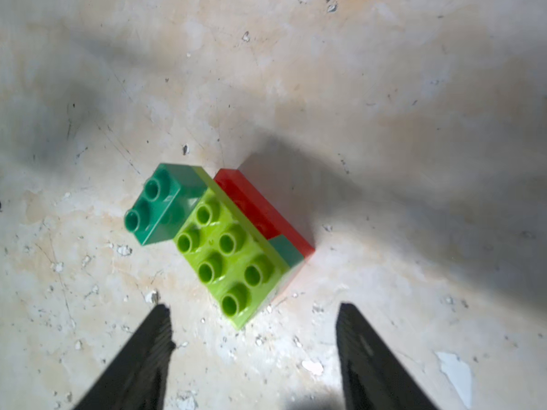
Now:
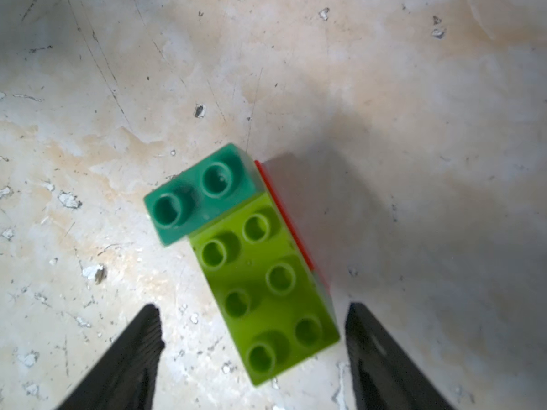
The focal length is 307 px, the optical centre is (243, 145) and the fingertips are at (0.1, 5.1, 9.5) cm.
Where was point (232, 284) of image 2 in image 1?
[200, 260]
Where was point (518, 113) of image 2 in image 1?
[418, 37]
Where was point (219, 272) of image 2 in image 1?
[190, 254]
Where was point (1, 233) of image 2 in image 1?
[91, 290]
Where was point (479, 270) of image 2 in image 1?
[432, 186]
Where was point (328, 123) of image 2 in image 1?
[273, 117]
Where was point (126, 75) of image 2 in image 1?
[134, 146]
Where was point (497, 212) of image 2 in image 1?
[429, 129]
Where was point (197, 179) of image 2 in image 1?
[144, 194]
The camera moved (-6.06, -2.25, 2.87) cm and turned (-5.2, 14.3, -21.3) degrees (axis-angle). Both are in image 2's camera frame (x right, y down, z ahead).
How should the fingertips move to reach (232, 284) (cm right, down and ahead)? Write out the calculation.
Same point in image 1: (200, 260)
Lens distortion: small
Corrected for the turn = (200, 260) rotated by (5.2, -14.3, 21.3) degrees = (84, 199)
Disparity in x = 84 - 232 = -148 px
Pixels from centre = 84 - 243 = -159 px
Depth = (focal length * move right - pixels from centre * move ahead) / disparity = (307 * (-6.06) - (-159) * 2.87) / (-148) = (-1860.42 - (-456.33)) / (-148) = -1404.09 / (-148) = 9.5 cm
Right of the camera: about -0.4 cm
Down from the camera: about 4.0 cm
Offset = (right, down, depth) - fingertips = (-0.4, 4.0, 9.5) - (0.1, 5.1, 9.5) = (-0.5, -1.1, 0.0) cm
Between the fingers? yes
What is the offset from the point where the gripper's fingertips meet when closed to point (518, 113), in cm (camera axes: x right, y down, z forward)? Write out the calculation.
Same point in image 1: (418, 37)
Lens distortion: small
Corrected for the turn = (418, 37) rotated by (5.2, -14.3, 21.3) degrees = (360, 72)
Disparity in x = 360 - 518 = -158 px
Pixels from centre = 360 - 243 = 117 px
Depth = (focal length * move right - pixels from centre * move ahead) / disparity = (307 * (-6.06) - 117 * 2.87) / (-158) = (-1860.42 - 335.79) / (-158) = -2196.21 / (-158) = 13.9 cm
Right of the camera = (x - centre x) * depth / focal length = (518 - 243) * 13.9 / 307 = 12.5 cm
Down from the camera = (y - centre y) * depth / focal length = (113 - 145) * 13.9 / 307 = -1.4 cm
Offset = (right, down, depth) - fingertips = (12.5, -1.4, 13.9) - (0.1, 5.1, 9.5) = (12.4, -6.5, 4.4) cm
Between the fingers? no
